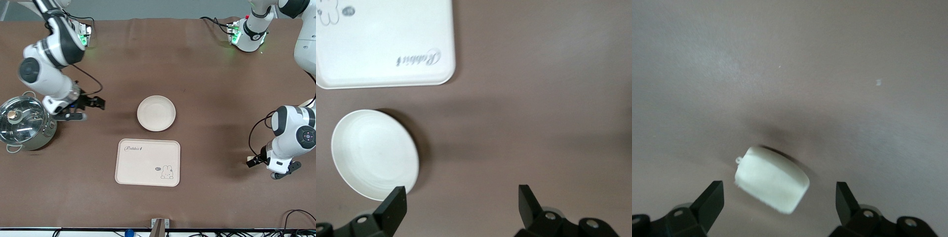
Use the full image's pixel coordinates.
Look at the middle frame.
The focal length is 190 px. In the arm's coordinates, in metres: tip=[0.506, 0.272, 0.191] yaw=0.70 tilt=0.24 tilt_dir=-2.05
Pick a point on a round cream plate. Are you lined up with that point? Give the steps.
Round cream plate: pixel (375, 154)
Where the gripper would land: (491, 130)
Gap right in the picture ~ -0.241 m
Gap up in the picture ~ -0.057 m
Picture right, in the arm's axes = (cos(yaw), sin(yaw)) = (cos(0.70), sin(0.70)) = (0.765, 0.644)
Picture up, in the arm's axes = (-sin(yaw), cos(yaw)) = (-0.644, 0.765)
Move = gap right * picture right + gap up * picture up = -0.241 * (0.765, 0.644) + (-0.057) * (-0.644, 0.765) = (-0.148, -0.199) m
Target = tip + move = (0.506, 0.272) + (-0.148, -0.199) = (0.358, 0.073) m
Distance to move = sqrt((-0.148)**2 + (-0.199)**2) = 0.248 m
Lined up (within 0.02 m)? 0.248 >= 0.02, so no
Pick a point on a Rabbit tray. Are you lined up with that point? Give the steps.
Rabbit tray: pixel (385, 44)
Where the gripper would land: (491, 130)
Gap right in the picture ~ -0.191 m
Gap up in the picture ~ 0.157 m
Picture right, in the arm's axes = (cos(yaw), sin(yaw)) = (cos(0.70), sin(0.70)) = (0.765, 0.644)
Picture up, in the arm's axes = (-sin(yaw), cos(yaw)) = (-0.644, 0.765)
Move = gap right * picture right + gap up * picture up = -0.191 * (0.765, 0.644) + 0.157 * (-0.644, 0.765) = (-0.247, -0.003) m
Target = tip + move = (0.506, 0.272) + (-0.247, -0.003) = (0.259, 0.269) m
Distance to move = sqrt((-0.247)**2 + (-0.003)**2) = 0.247 m
Lined up (within 0.02 m)? 0.247 >= 0.02, so no
